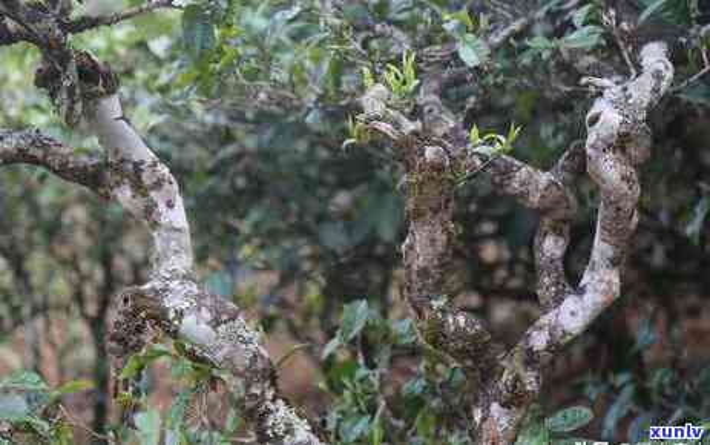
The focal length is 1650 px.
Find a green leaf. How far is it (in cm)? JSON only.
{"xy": [197, 31], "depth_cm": 182.9}
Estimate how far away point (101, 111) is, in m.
1.767
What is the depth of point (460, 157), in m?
1.720
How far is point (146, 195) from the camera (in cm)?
178.0
